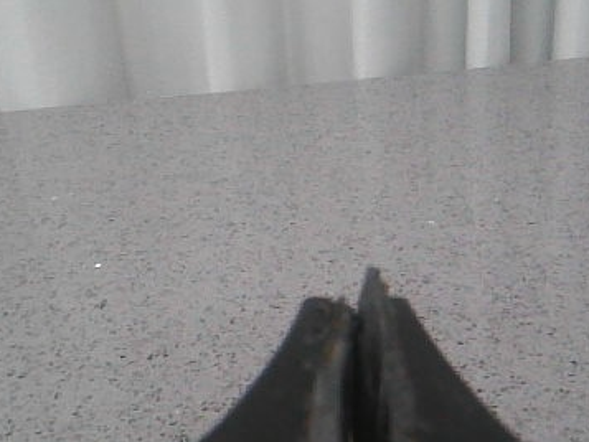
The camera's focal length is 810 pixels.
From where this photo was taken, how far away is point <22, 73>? Somewhere near 71.1 cm.
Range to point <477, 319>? Maybe 40.5 cm.
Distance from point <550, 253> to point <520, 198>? About 6.8 cm.
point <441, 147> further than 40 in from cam Nope
